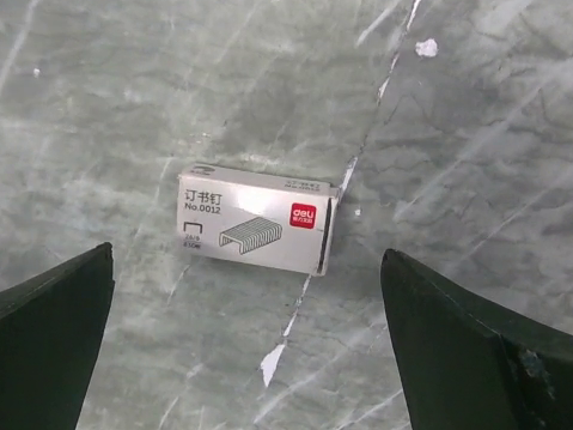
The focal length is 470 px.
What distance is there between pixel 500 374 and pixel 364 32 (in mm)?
117

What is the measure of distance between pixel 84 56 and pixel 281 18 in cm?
7.5

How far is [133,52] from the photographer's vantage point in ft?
0.546

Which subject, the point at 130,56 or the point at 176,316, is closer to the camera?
the point at 130,56

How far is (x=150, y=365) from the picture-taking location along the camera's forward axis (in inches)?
8.44

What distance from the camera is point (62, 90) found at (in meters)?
0.174

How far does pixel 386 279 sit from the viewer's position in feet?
0.472

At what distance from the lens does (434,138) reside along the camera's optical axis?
6.48 inches

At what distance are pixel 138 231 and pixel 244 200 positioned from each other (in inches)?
2.17

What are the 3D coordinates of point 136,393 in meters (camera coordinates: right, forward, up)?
(-0.071, 0.221, -0.084)

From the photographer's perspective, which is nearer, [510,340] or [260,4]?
[510,340]

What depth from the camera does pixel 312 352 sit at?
20.1cm

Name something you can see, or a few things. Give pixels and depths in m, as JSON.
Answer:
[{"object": "staple box", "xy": [254, 220], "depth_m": 0.166}]

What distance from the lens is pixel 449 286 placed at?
0.110m

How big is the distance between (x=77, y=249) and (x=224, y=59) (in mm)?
103

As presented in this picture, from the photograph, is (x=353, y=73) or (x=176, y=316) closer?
(x=353, y=73)

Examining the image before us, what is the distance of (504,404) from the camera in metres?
0.075

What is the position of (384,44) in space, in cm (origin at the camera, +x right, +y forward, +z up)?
(3.2, 15.6, 5.6)
